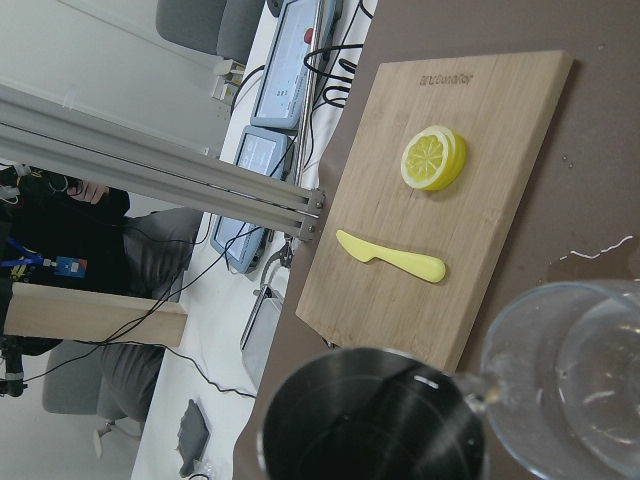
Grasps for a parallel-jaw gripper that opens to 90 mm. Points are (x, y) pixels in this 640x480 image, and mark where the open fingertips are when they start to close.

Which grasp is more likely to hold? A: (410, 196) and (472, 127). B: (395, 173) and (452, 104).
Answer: A

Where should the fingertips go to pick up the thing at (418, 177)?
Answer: [[416, 200], [457, 120]]

